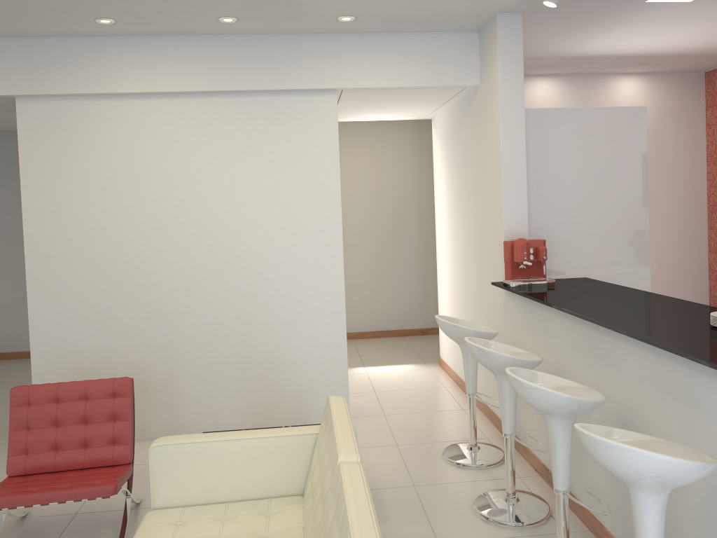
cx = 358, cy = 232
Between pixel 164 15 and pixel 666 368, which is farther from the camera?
pixel 164 15

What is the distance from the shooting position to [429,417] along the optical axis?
5284 mm

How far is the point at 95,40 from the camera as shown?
15.6ft

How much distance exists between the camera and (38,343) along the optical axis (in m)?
4.87

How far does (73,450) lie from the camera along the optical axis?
3656 millimetres

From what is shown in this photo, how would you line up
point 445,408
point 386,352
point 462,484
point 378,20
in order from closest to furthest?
point 462,484, point 378,20, point 445,408, point 386,352

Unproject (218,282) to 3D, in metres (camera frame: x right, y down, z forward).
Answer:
(-1.13, 0.40, 4.99)

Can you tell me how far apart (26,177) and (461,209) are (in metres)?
3.69

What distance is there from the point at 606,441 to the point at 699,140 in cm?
612

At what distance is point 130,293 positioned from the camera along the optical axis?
4.93m

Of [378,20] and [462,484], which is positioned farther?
[378,20]

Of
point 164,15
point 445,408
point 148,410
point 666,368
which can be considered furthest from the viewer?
point 445,408

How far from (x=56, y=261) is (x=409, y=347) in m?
4.48

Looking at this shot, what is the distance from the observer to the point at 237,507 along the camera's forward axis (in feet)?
9.37

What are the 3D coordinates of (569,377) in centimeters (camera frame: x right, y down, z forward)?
(122, 83, 357)

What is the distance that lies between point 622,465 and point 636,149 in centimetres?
347

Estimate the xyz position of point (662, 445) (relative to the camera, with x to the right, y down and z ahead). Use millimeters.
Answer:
(1104, 772, 2249)

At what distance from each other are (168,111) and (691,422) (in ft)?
13.5

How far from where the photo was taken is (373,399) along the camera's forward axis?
583cm

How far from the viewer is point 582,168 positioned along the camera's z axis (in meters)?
4.84

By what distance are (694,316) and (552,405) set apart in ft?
2.98

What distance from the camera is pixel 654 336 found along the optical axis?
2.59 m

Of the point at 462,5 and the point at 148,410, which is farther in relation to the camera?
the point at 148,410
